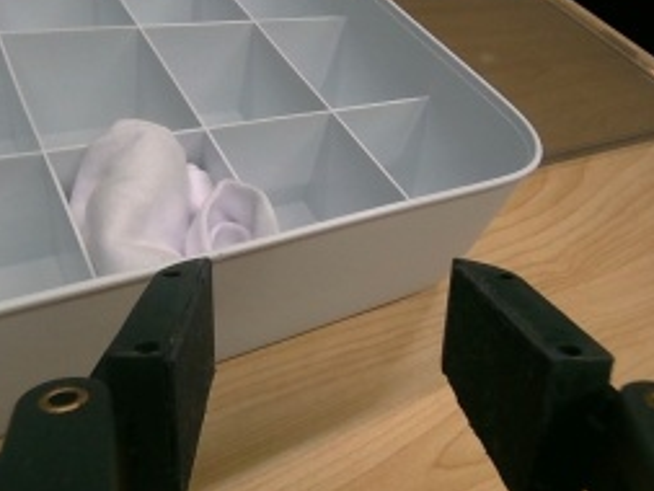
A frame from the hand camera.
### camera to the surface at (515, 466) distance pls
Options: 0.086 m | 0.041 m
0.086 m

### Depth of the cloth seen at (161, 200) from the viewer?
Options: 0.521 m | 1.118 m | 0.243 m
0.243 m

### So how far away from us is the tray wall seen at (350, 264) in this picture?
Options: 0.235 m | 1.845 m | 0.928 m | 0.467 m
0.235 m

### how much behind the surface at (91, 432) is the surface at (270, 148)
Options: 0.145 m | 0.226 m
0.226 m

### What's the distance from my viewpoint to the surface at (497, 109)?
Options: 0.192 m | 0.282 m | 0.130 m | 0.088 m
0.282 m

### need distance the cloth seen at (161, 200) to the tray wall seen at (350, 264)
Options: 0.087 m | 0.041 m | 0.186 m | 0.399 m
0.087 m

